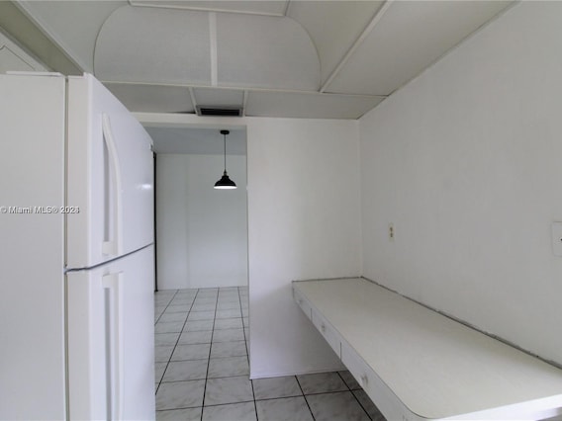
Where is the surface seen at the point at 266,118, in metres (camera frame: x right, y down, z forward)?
(-0.13, -0.83, 2.39)

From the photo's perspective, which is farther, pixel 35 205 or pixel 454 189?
pixel 454 189

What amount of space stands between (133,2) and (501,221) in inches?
86.1

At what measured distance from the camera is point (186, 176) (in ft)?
16.5

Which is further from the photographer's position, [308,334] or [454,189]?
[308,334]

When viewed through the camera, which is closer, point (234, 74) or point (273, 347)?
point (234, 74)

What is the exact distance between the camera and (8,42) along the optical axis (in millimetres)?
1277

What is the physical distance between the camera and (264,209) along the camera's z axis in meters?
2.37

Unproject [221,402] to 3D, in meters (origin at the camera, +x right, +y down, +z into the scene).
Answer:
(-0.46, 1.47, 2.02)

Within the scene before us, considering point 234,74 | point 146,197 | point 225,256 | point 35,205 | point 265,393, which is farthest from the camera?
point 225,256

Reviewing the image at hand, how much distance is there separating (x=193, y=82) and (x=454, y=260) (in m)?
1.87

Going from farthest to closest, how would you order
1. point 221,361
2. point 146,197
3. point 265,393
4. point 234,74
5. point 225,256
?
point 225,256 > point 221,361 > point 265,393 > point 234,74 > point 146,197

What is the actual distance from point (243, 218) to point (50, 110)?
456 cm

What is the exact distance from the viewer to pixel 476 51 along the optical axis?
1.32 metres

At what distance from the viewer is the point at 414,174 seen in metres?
1.78

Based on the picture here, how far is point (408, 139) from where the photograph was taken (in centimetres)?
183

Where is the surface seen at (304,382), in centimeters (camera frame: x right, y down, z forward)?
(19, 148, 230)

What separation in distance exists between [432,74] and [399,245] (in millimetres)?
1108

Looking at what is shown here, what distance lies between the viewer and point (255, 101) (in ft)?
6.62

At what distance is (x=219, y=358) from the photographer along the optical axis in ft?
8.68

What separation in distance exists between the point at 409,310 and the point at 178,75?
2034 millimetres

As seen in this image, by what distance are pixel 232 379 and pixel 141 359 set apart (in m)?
1.30

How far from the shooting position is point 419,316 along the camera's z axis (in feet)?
5.07
